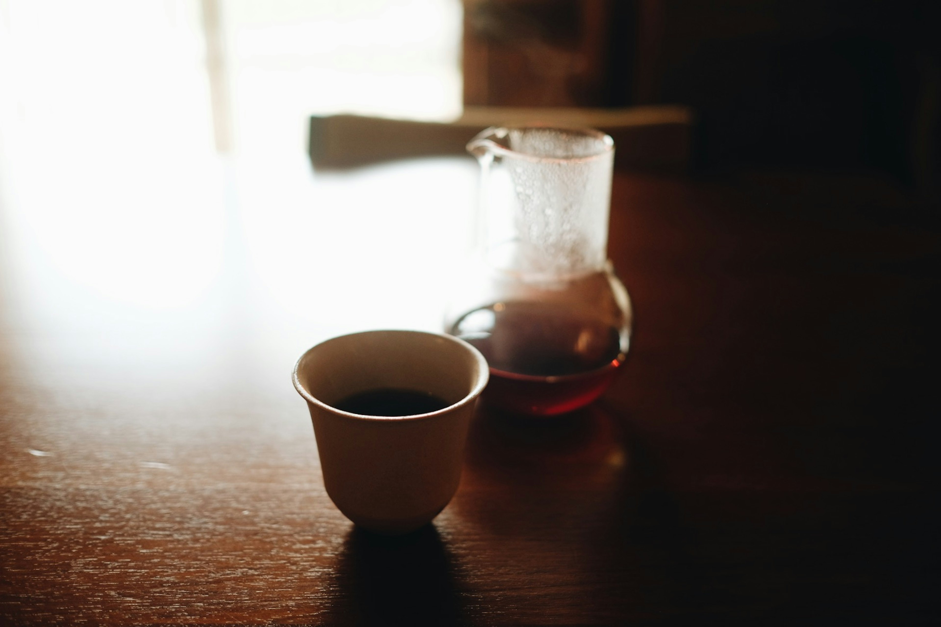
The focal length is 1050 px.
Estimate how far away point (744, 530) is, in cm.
45.9
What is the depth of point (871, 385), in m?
0.577
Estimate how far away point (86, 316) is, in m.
0.643
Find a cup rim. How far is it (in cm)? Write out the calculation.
Location: (398, 417)
Edge pixels: (293, 382), (488, 374)
Apparent size = sqrt((488 - 293)^2 + (382 - 374)^2) = 195 px
Actual size: about 7.9 cm
Distance = focal length * actual size / apparent size = 1050 * 7.9 / 195 = 42.5 cm
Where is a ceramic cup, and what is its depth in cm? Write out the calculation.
Location: (393, 446)
Edge pixels: (388, 534), (393, 331)
Apparent size = sqrt((393 - 388)^2 + (534 - 331)^2) = 203 px
Actual size: about 8.3 cm
Distance = focal length * actual size / apparent size = 1050 * 8.3 / 203 = 42.9 cm
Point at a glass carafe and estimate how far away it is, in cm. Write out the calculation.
Location: (544, 271)
Edge pixels: (538, 127), (547, 415)
Apparent size = sqrt((547 - 538)^2 + (415 - 127)^2) = 288 px
Actual size: about 14.3 cm
Distance = focal length * actual size / apparent size = 1050 * 14.3 / 288 = 52.1 cm
